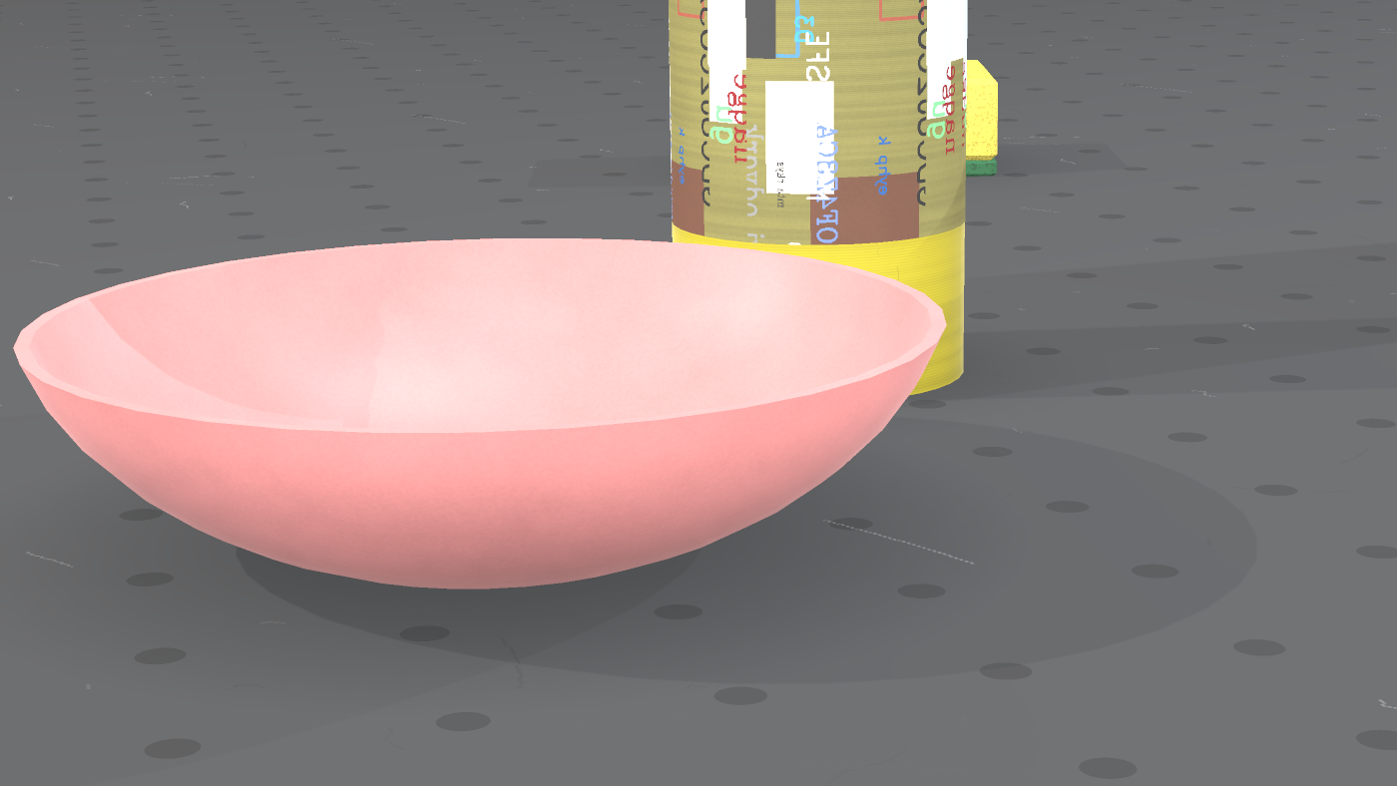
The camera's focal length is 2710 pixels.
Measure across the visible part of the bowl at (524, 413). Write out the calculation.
True size ≈ 16.2 cm
Opposite edges: (50, 413), (894, 413)
Apparent size = 894 − 50 = 844 px
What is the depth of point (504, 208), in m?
0.967
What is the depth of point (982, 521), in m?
0.573
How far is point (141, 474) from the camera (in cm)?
50.6
